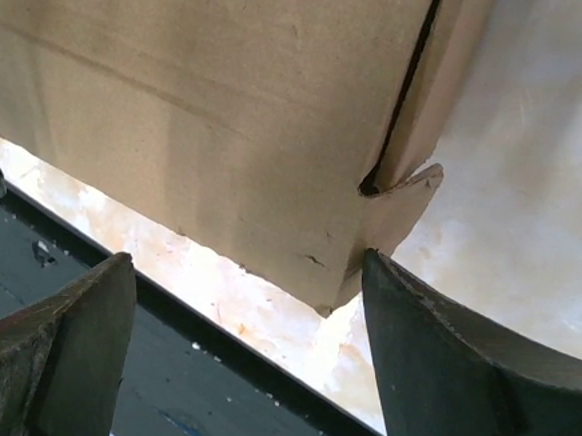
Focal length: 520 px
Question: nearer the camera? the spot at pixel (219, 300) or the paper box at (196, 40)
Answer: paper box at (196, 40)

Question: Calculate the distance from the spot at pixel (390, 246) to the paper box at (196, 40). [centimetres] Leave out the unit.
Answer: 9.0

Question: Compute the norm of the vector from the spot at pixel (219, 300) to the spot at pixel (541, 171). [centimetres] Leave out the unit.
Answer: 15.8

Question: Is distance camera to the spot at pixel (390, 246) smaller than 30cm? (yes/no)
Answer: Yes.

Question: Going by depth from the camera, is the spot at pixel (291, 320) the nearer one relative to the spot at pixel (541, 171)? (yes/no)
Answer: No.

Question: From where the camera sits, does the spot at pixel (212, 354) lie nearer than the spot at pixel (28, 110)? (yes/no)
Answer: No.

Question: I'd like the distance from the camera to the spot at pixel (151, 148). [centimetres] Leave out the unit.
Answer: 16.1

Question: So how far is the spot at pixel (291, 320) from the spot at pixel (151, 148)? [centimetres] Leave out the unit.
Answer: 11.5

